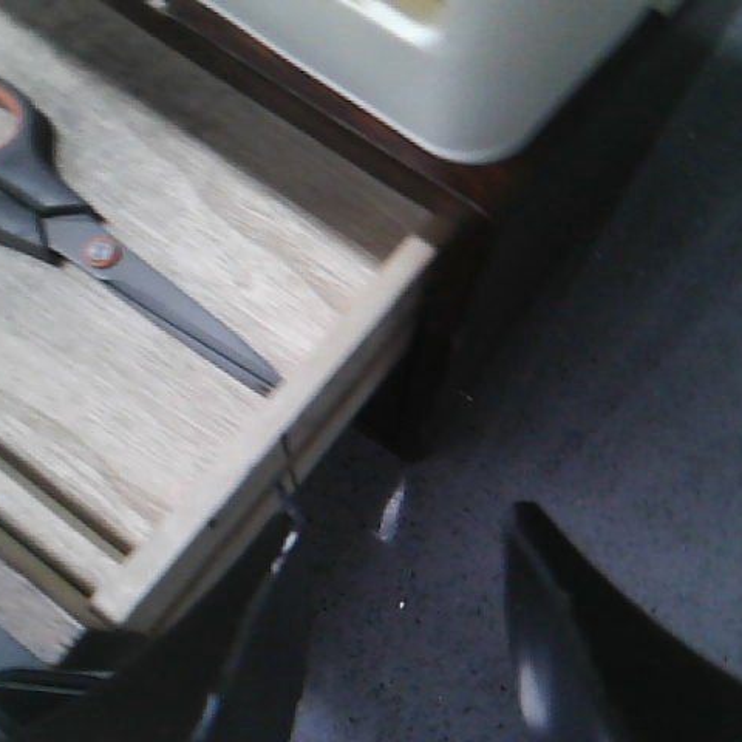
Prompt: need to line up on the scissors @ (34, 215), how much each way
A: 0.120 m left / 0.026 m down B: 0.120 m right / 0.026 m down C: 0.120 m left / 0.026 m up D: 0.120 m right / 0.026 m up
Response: C

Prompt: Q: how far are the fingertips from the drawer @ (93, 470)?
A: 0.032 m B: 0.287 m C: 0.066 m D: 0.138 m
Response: D

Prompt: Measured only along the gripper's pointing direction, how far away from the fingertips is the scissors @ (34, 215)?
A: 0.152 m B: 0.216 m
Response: A

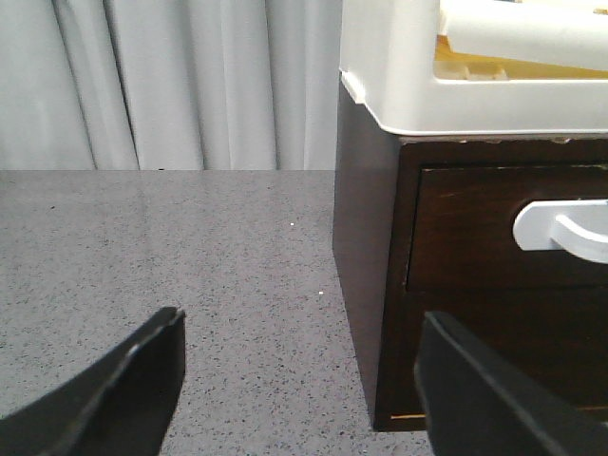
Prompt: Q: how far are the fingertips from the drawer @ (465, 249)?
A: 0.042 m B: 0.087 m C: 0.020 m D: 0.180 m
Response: D

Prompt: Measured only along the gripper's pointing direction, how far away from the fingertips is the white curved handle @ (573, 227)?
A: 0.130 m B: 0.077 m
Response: A

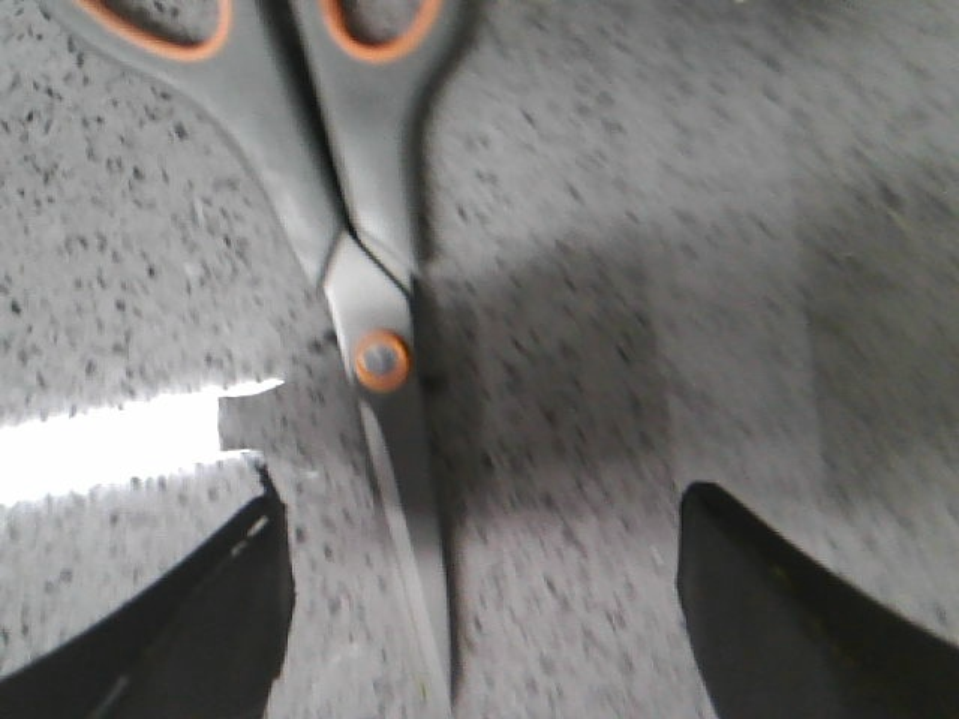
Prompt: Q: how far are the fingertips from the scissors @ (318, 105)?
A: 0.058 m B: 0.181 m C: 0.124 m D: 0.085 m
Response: D

